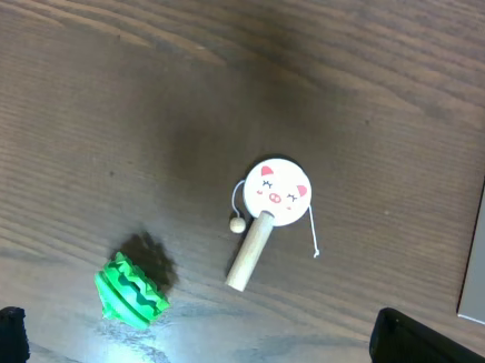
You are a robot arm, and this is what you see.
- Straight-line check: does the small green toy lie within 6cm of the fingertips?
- no
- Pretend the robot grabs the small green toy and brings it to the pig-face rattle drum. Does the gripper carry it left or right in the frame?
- right
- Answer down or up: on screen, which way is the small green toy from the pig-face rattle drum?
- down
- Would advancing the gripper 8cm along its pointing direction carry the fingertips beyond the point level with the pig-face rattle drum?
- no
